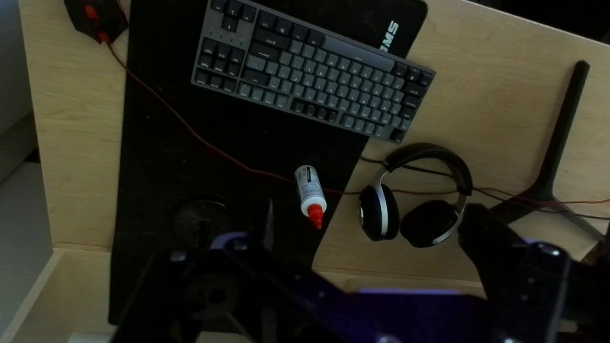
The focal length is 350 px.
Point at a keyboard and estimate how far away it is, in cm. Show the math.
Location: (272, 60)
Opposite edges: (200, 36), (420, 103)
Size in pixels = √((420 - 200)² + (103 - 36)²) = 230 px
Physical size ≈ 34.8 cm
Depth = focal length · physical size / size in pixels = 350 · 34.8 / 230 = 53.0 cm
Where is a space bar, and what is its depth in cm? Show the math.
Location: (335, 45)
Opposite edges: (324, 41), (392, 66)
Size in pixels = √((392 - 324)² + (66 - 41)²) = 72 px
Physical size ≈ 11.2 cm
Depth = focal length · physical size / size in pixels = 350 · 11.2 / 72 = 54.4 cm
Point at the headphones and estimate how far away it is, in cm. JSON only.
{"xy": [429, 224], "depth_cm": 70.0}
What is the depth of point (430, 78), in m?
0.54
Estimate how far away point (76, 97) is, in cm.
52.3
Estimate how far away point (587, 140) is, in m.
0.68
